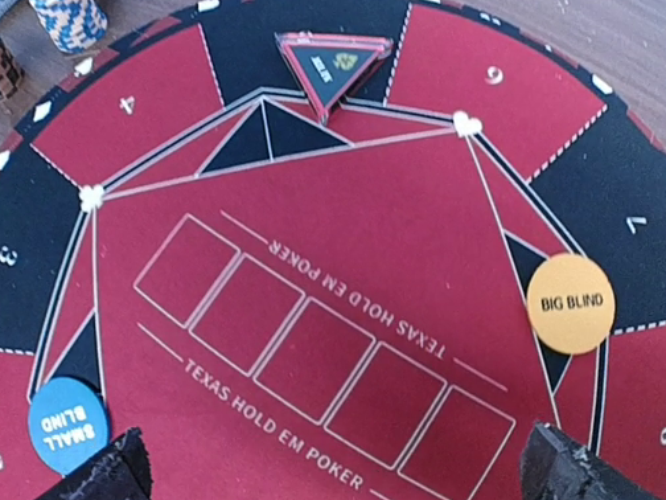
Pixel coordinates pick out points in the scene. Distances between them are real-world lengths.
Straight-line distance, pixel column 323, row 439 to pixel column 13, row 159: 24.7 centimetres.
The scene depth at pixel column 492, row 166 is 22.0 centimetres.
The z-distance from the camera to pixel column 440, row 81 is 23.8 centimetres.
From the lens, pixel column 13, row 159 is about 23.2 centimetres away.
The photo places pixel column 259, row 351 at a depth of 19.3 centimetres.
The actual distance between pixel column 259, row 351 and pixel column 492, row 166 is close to 14.7 centimetres.
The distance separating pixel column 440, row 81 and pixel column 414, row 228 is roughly 9.2 centimetres.
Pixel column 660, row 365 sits 18.2 centimetres from the camera.
